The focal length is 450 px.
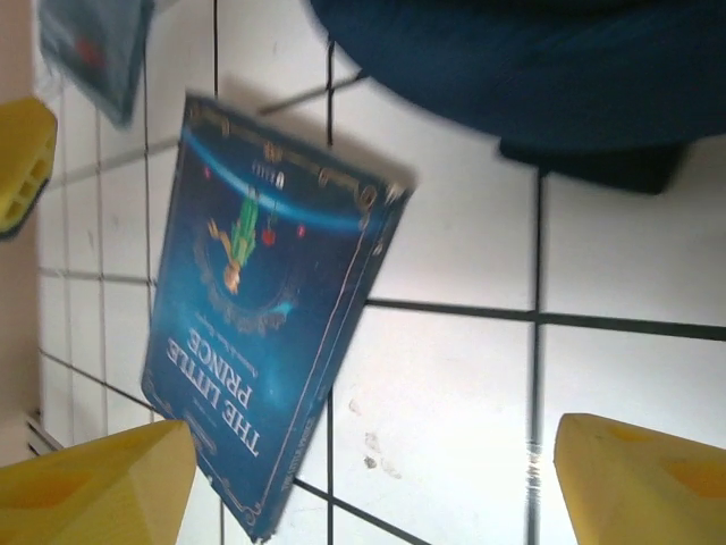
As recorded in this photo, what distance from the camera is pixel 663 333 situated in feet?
0.421

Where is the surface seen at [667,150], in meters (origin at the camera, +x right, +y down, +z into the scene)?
(0.084, -0.035, 0.122)

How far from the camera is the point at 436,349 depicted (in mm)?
178

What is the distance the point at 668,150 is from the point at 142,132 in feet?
1.146

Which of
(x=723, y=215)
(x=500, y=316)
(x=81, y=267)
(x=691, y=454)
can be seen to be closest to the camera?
(x=691, y=454)

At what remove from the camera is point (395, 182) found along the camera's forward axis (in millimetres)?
189

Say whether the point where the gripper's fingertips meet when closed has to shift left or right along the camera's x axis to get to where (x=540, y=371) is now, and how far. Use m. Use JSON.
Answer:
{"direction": "right", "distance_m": 0.058}

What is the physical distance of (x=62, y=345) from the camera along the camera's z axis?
0.499m

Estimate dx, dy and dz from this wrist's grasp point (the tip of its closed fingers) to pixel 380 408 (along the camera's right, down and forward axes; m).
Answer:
(0.006, 0.024, 0.106)

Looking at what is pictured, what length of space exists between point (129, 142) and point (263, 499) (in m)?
0.293

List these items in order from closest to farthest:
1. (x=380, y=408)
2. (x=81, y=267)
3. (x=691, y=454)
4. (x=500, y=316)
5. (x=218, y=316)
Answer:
(x=691, y=454)
(x=500, y=316)
(x=380, y=408)
(x=218, y=316)
(x=81, y=267)

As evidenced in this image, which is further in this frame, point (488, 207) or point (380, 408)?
point (380, 408)

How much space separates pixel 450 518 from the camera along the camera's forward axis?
0.579 feet

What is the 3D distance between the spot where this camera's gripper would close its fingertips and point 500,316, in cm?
8.5

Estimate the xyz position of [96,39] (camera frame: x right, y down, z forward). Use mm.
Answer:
(-230, -206, 384)

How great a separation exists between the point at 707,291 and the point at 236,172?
0.673 feet

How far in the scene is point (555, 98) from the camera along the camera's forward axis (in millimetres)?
97

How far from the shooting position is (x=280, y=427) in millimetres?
231

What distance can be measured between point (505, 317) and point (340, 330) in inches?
2.96

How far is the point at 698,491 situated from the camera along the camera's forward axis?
68 mm

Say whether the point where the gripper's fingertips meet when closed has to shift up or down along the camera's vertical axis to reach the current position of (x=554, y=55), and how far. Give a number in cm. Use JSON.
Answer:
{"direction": "up", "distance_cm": 8.0}

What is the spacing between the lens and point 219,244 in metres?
0.251

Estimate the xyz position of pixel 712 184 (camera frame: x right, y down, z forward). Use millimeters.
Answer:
(94, -25, 120)

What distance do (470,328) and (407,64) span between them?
9.6cm

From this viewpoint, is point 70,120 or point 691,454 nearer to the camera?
point 691,454

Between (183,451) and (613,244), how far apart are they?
130 millimetres
